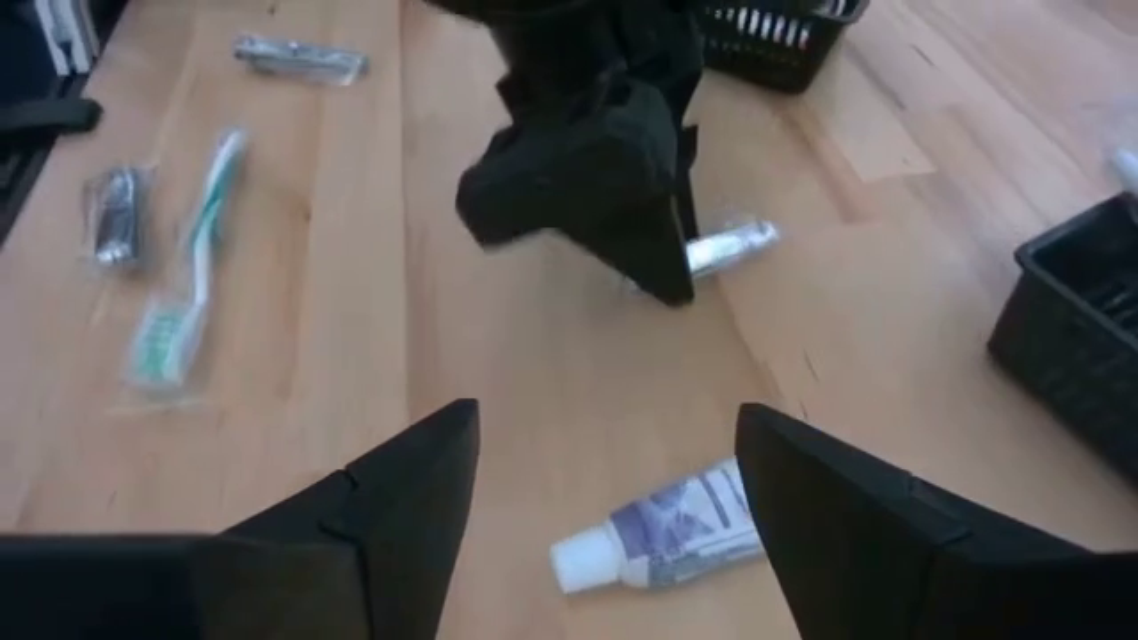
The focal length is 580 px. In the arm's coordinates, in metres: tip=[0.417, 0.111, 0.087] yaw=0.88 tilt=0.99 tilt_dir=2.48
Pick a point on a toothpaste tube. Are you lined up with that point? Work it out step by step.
Toothpaste tube: at (662, 530)
Spot straight below the gripper: (609, 540)
Error right in the image ≈ 0.017 m
Error up in the image ≈ 0.002 m
Image right, in the arm's axes = (cos(yaw), sin(yaw)) = (cos(0.88), sin(0.88)) = (0.637, 0.771)
Image up, in the arm's axes = (-sin(yaw), cos(yaw)) = (-0.771, 0.637)
Move = error right × image right + error up × image up = 0.017 × (0.637, 0.771) + 0.002 × (-0.771, 0.637) = (0.009, 0.014) m
New position = tip + move = (0.417, 0.111) + (0.009, 0.014) = (0.426, 0.125) m
Distance to move = √(0.009² + 0.014²) = 0.017 m
Lined up (within 0.02 m)? 0.017 < 0.02, so yes
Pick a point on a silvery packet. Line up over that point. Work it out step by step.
Silvery packet: at (729, 248)
Spot straight below the gripper: (609, 540)
Error right in the image ≈ 0.059 m
Error up in the image ≈ 0.128 m
Image right, in the arm's axes = (cos(yaw), sin(yaw)) = (cos(0.88), sin(0.88)) = (0.637, 0.771)
Image up, in the arm's axes = (-sin(yaw), cos(yaw)) = (-0.771, 0.637)
Move = error right × image right + error up × image up = 0.059 × (0.637, 0.771) + 0.128 × (-0.771, 0.637) = (-0.061, 0.127) m
New position = tip + move = (0.417, 0.111) + (-0.061, 0.127) = (0.356, 0.238) m
Distance to move = √((-0.061)² + 0.127²) = 0.141 m
Lined up before the move (within 0.02 m)? 0.141 ≥ 0.02, so no
